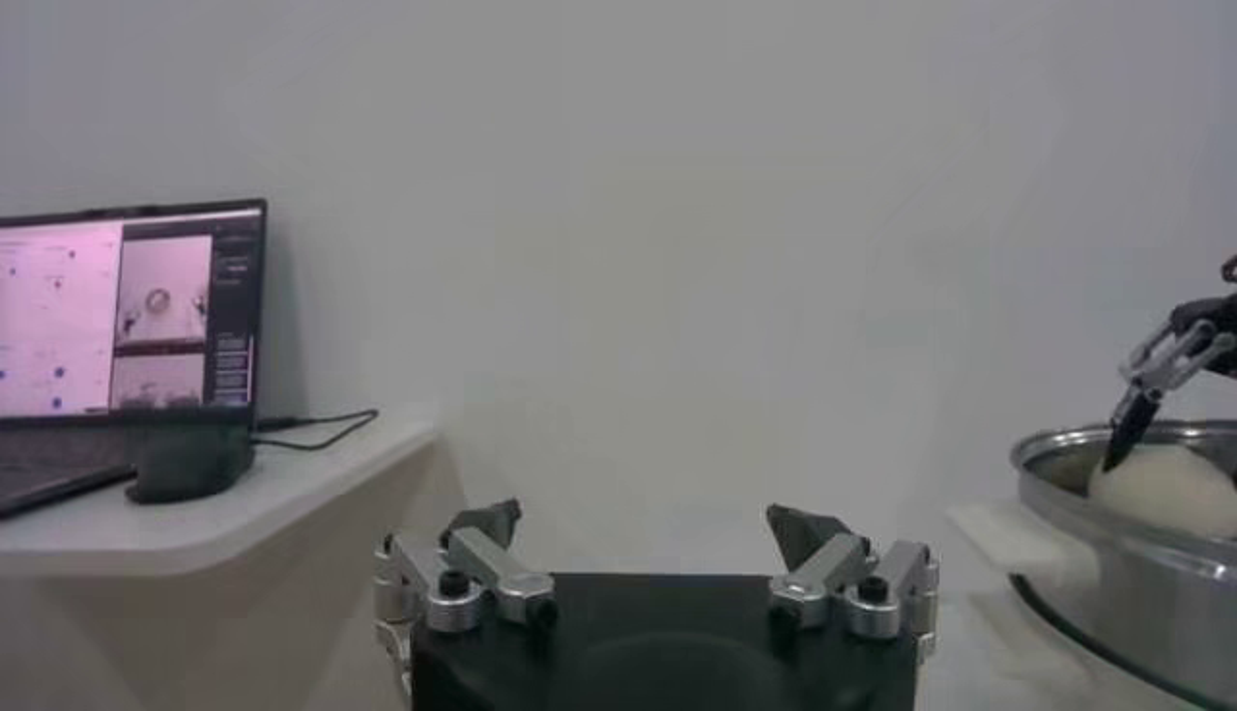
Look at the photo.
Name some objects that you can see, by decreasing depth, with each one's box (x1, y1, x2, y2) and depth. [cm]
black cable: [249, 408, 379, 452], 69.8 cm
black laptop: [0, 199, 267, 516], 68.8 cm
black computer mouse: [126, 425, 253, 504], 46.2 cm
white round bun: [1088, 444, 1237, 539], 40.4 cm
silver metal pot: [1011, 421, 1237, 707], 27.7 cm

